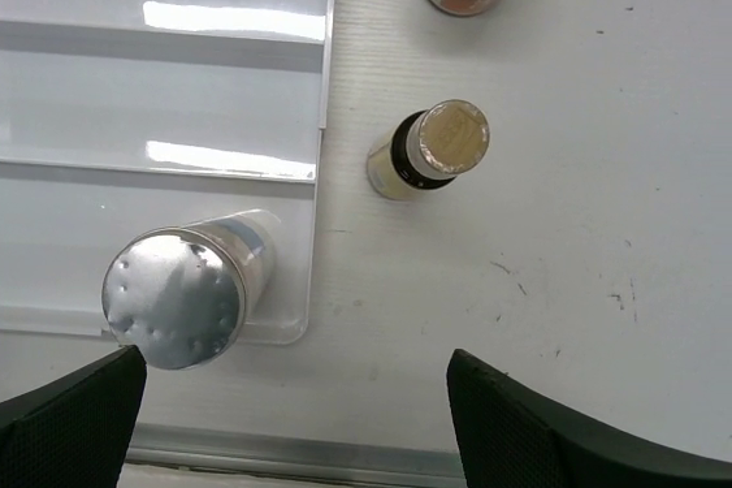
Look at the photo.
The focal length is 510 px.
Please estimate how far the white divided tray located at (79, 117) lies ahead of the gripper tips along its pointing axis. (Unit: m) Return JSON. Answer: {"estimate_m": 0.225}
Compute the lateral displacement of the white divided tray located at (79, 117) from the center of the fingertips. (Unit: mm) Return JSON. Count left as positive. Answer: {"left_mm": 152}
